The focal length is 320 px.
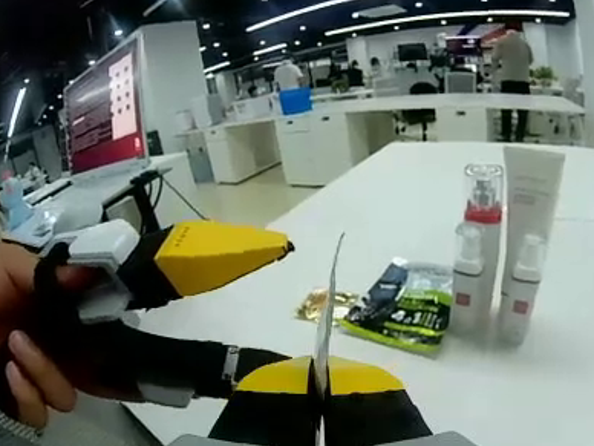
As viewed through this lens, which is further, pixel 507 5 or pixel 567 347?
pixel 507 5

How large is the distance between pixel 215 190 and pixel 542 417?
12.371ft

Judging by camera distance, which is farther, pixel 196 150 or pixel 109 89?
pixel 196 150

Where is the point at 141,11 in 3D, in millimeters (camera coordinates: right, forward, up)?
(-2344, 3593, 3053)

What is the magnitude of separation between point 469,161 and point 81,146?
0.983m

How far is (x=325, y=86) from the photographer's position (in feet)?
16.636

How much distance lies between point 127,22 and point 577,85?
6.274 meters

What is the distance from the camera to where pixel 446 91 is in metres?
3.671

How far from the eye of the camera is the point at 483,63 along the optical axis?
3951 mm

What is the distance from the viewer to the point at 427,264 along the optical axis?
42.2cm

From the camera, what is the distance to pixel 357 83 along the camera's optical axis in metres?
4.787

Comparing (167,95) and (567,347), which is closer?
(567,347)

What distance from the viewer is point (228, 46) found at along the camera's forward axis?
5057 millimetres

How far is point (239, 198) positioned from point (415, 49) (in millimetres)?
3798

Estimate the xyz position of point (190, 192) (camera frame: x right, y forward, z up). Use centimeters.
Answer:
(-71.4, 208.2, 20.2)

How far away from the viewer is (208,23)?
4.745 m

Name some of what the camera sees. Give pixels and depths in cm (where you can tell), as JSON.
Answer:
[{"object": "red-capped bottle", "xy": [489, 238], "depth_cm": 25.7}, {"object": "green-black sachet", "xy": [400, 301], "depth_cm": 36.6}, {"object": "thin silver sachet", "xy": [323, 299]}, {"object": "screen", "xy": [106, 108], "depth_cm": 52.3}, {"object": "white tube", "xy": [536, 215], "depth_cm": 22.9}]

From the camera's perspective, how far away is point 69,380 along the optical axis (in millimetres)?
126
